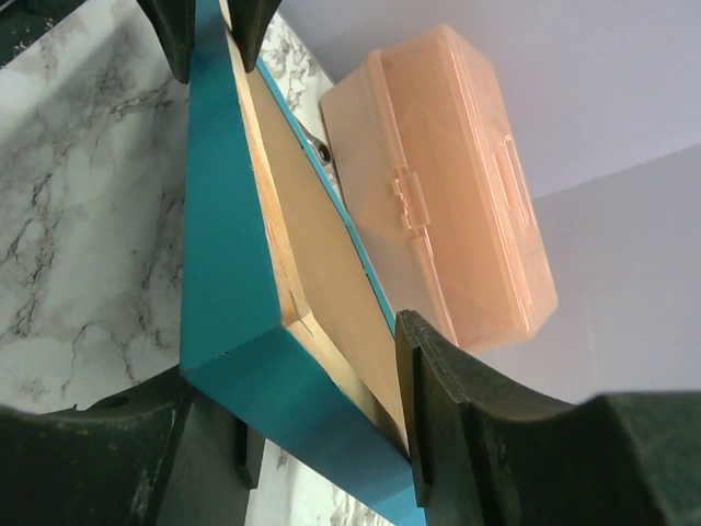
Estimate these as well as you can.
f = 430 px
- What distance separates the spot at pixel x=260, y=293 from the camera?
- About 8.0 centimetres.
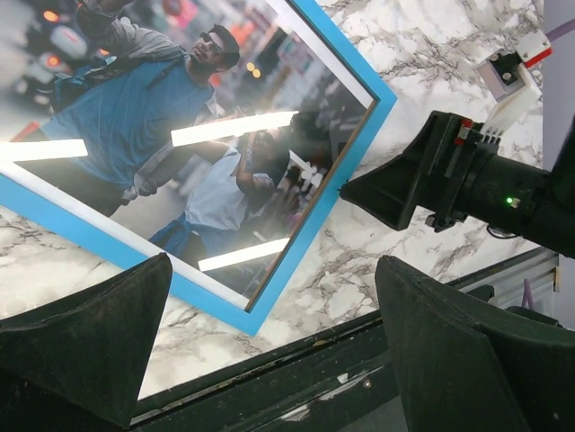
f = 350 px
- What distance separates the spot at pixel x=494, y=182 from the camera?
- About 28.1 centimetres.
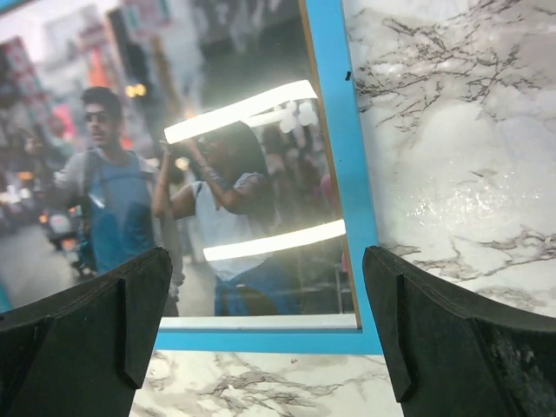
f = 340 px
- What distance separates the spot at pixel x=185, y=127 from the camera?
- About 25.6 centimetres.
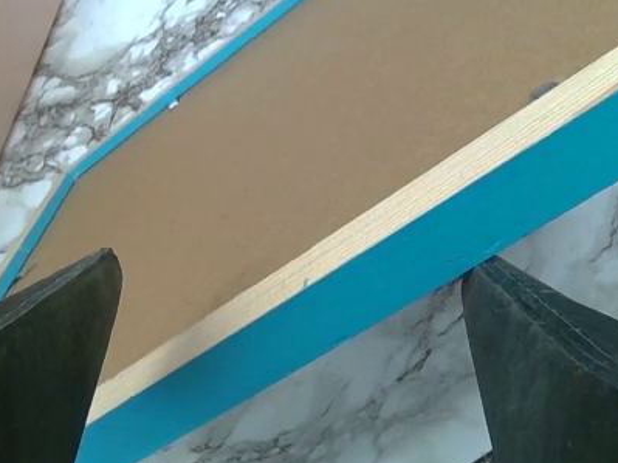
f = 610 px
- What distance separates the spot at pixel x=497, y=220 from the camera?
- About 13.0 centimetres.
